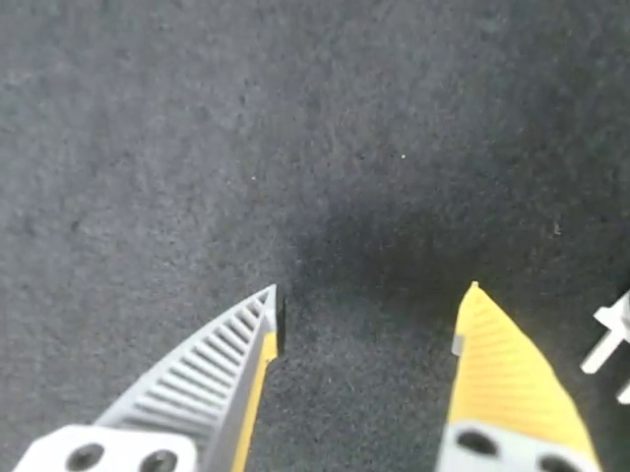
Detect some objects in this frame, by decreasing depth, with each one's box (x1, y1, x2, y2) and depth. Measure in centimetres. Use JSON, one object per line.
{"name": "white plastic part", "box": [581, 291, 630, 404], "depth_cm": 13.1}
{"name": "white plastic part", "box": [94, 285, 279, 472], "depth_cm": 8.6}
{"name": "white plastic part", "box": [14, 425, 197, 472], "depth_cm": 6.9}
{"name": "white plastic part", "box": [435, 421, 599, 472], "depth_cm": 6.9}

